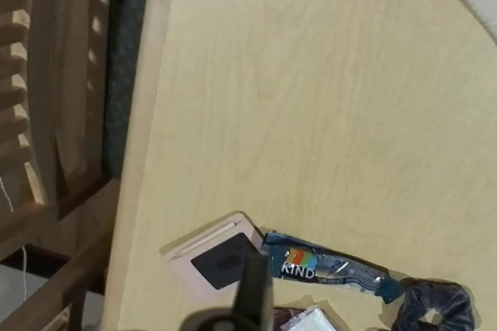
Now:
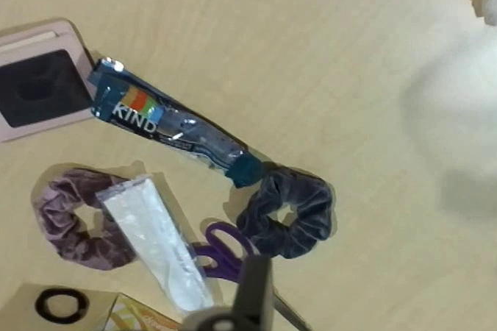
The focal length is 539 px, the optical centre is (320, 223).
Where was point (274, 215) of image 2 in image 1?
[423, 318]
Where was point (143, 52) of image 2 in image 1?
[295, 219]
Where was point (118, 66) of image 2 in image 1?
[280, 233]
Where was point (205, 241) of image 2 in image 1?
out of view
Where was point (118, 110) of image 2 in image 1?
[285, 268]
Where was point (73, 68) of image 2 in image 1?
[250, 242]
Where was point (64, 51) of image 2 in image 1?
[242, 233]
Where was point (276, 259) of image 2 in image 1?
out of view
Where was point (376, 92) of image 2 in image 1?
[486, 207]
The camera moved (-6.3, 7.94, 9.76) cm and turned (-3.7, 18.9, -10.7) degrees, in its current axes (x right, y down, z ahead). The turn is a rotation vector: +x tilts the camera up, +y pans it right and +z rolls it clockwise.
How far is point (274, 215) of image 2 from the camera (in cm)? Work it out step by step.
Match in image 1: (423, 318)
Lens distortion: small
Without the rotation = (423, 318) rotated by (3.7, -18.9, 10.7) degrees = (228, 283)
Shift in y = 283 − 215 = 68 px
Pixels from centre = 283 − 223 = 60 px
Depth = (focal length × move down − pixels from centre × move ahead) ÷ shift = (539 × 7.94 − 60 × 9.76) ÷ 68 = (4279.66 − 585.6) ÷ 68 = 3694.06 ÷ 68 = 54.3 cm
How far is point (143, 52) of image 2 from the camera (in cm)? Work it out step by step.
Match in image 1: (295, 219)
Lens distortion: small
Without the rotation = (295, 219) rotated by (3.7, -18.9, 10.7) degrees = (113, 160)
Shift in y = 160 − 52 = 108 px
Pixels from centre = 160 − 223 = -63 px
Depth = (focal length × move down − pixels from centre × move ahead) ÷ shift = (539 × 7.94 − (-63) × 9.76) ÷ 108 = (4279.66 − (-614.88)) ÷ 108 = 4894.54 ÷ 108 = 45.3 cm
